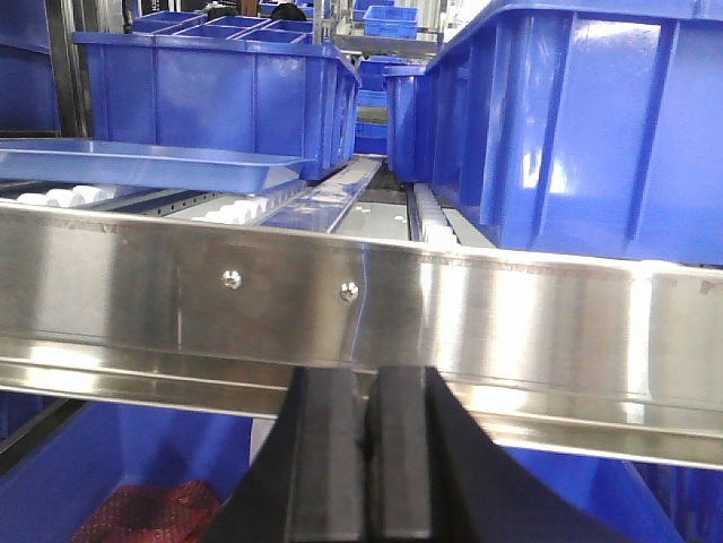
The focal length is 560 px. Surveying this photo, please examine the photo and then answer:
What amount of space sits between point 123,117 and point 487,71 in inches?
21.50

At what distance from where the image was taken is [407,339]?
0.903 ft

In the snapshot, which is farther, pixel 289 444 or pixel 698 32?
pixel 698 32

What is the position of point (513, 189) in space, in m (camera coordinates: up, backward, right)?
(0.042, -0.367, 0.100)

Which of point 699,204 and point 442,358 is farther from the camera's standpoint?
point 699,204

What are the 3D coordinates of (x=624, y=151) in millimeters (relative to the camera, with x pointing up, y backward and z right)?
(64, -354, 165)

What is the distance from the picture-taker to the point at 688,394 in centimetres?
27.7

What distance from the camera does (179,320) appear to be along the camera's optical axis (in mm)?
282

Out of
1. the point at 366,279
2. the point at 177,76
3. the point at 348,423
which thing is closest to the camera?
the point at 348,423

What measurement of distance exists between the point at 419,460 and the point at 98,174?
44.2 centimetres

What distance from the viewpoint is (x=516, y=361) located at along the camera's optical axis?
0.27 m

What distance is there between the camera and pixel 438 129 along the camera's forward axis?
729 millimetres

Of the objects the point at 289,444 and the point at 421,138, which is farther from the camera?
the point at 421,138

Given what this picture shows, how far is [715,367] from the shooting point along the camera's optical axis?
261mm

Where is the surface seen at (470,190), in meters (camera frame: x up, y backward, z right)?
(0.056, -0.499, 0.098)

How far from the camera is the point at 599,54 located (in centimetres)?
34.0

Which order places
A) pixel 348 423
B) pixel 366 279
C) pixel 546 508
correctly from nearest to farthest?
1. pixel 546 508
2. pixel 348 423
3. pixel 366 279

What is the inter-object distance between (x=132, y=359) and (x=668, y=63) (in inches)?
13.62

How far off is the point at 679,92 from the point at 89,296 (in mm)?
355

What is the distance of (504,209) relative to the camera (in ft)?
1.23

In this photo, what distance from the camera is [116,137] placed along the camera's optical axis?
78.1cm

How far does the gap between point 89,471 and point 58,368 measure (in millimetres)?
640

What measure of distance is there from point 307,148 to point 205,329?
498 mm
